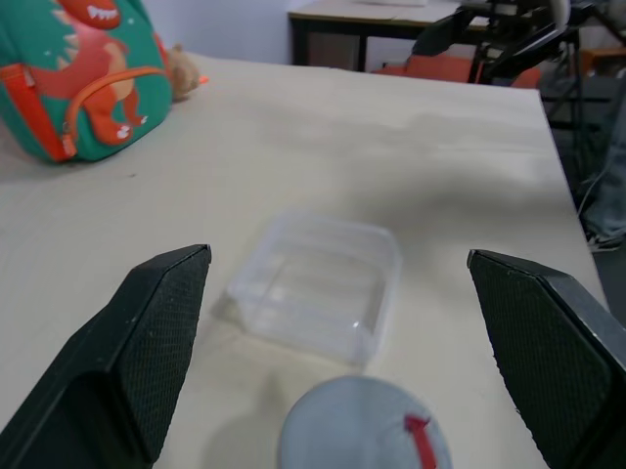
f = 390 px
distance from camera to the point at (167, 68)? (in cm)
Maybe 55.9 centimeters.
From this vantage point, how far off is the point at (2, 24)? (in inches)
I'd estimate 15.5 inches.
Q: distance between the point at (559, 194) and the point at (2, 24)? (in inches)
About 24.4 inches.
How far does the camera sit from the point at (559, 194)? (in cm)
About 42.6 centimeters from the camera.
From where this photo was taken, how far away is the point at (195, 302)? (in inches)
Maybe 3.6 inches.
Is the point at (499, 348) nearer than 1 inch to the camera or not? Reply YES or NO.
NO
